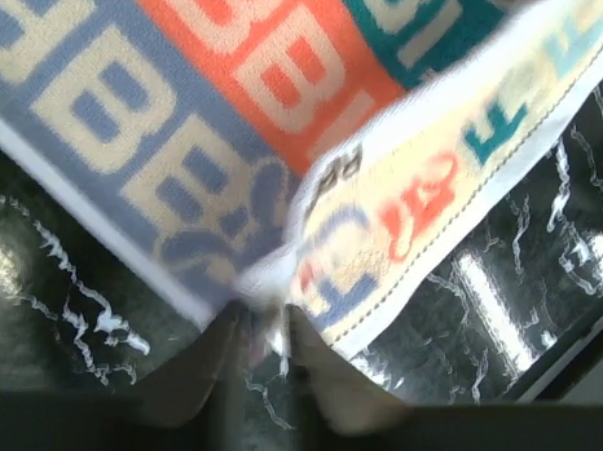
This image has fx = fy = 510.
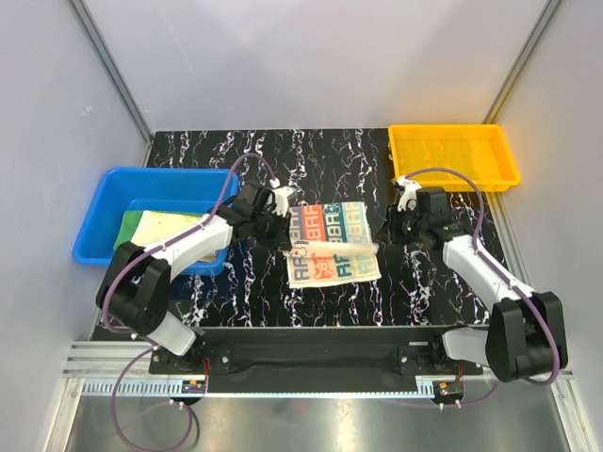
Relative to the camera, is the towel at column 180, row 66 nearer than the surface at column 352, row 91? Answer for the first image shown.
Yep.

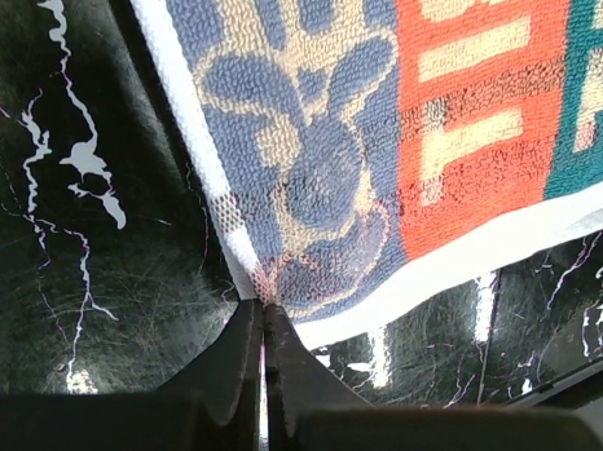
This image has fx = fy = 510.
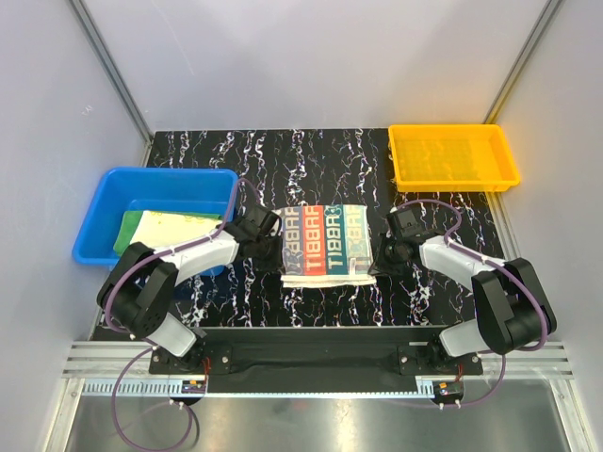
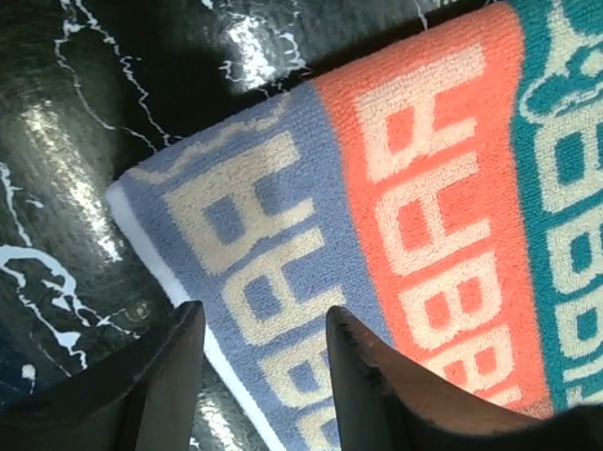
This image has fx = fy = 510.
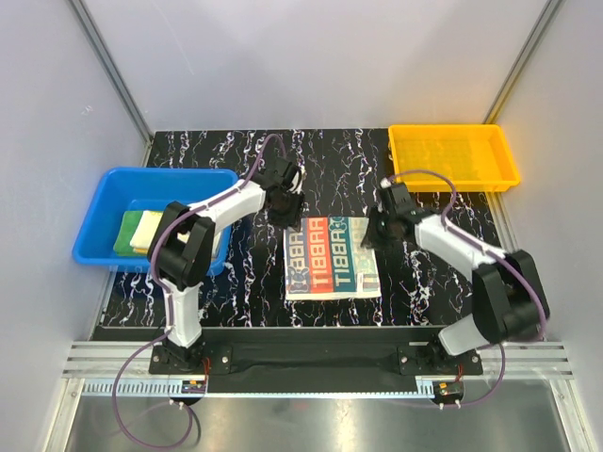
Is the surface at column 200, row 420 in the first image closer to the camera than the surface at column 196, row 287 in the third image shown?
Yep.

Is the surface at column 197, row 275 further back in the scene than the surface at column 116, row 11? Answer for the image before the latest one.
Yep.

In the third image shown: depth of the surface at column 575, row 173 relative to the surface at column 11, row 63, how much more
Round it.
About 0.08 m.

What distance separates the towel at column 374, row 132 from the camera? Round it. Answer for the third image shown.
About 0.15 m.

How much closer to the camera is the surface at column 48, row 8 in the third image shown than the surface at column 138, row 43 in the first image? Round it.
0.07 m.

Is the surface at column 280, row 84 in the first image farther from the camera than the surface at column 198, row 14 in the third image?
Yep.

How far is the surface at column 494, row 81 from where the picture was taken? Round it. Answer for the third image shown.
About 0.16 m.

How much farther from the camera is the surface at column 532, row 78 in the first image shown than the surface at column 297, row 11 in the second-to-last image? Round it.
0.11 m.

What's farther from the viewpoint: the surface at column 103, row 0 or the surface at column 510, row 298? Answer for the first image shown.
The surface at column 510, row 298.

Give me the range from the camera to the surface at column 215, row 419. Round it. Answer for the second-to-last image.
About 0.21 m.

